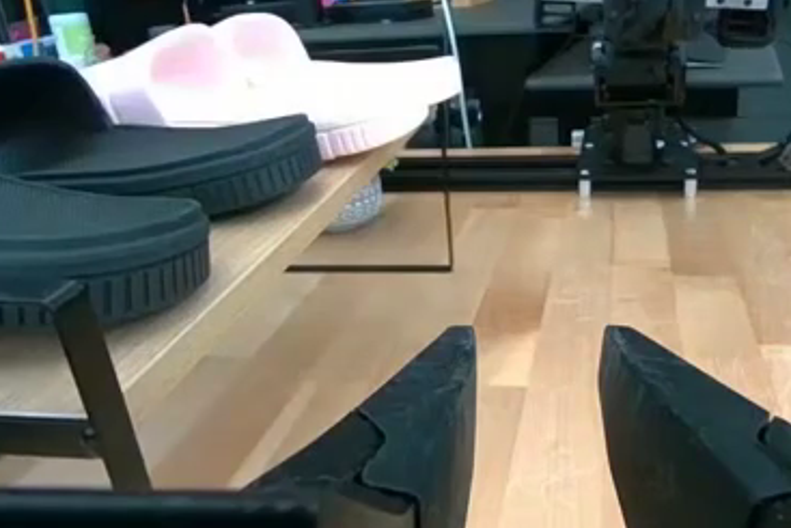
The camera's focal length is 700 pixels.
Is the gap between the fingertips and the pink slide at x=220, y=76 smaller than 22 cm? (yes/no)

No.

